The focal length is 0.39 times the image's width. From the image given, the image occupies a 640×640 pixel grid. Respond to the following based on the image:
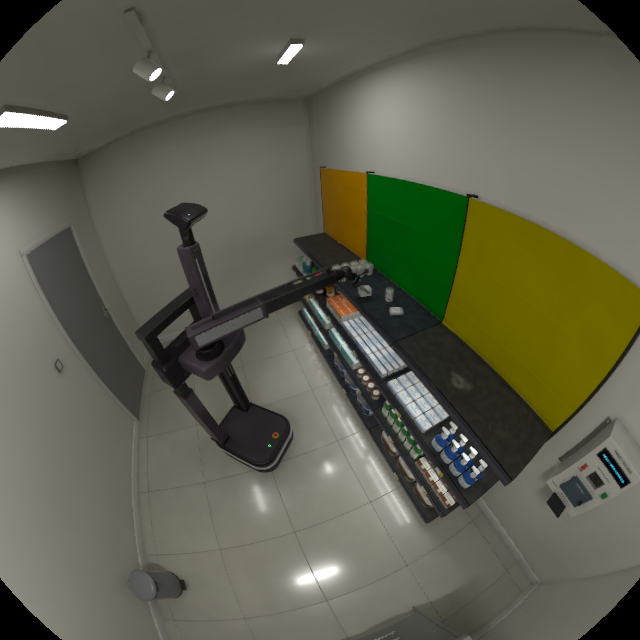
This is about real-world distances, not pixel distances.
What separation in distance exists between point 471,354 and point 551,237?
0.730 m

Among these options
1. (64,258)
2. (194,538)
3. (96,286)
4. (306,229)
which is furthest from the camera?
(306,229)

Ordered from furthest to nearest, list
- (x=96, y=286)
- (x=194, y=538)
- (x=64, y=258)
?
(x=96, y=286) > (x=64, y=258) > (x=194, y=538)

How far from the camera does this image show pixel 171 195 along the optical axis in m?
2.111

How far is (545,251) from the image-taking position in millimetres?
631

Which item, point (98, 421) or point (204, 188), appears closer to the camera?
point (98, 421)

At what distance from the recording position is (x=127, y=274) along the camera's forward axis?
2.340 metres

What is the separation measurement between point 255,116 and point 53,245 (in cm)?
233.6

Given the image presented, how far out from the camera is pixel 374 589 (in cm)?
91.3

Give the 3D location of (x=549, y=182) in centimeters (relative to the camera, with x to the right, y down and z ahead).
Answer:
(86.2, -51.6, 53.7)

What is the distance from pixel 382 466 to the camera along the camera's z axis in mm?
1695

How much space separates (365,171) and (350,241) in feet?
2.196

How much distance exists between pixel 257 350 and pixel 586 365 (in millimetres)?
2894

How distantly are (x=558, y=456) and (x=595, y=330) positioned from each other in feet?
2.302

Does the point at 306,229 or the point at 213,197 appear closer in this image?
the point at 213,197

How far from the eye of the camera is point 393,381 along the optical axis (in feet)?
4.592

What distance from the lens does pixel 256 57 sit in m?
0.818

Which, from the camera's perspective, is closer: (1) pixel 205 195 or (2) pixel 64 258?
(2) pixel 64 258

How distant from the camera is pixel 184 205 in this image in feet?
3.013

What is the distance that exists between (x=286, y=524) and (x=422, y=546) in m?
1.006

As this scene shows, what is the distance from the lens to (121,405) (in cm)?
178.5

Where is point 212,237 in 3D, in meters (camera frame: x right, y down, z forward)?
(-1.249, -0.959, 2.587)

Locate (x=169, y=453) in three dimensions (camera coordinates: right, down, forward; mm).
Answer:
(-1408, 1249, 1786)
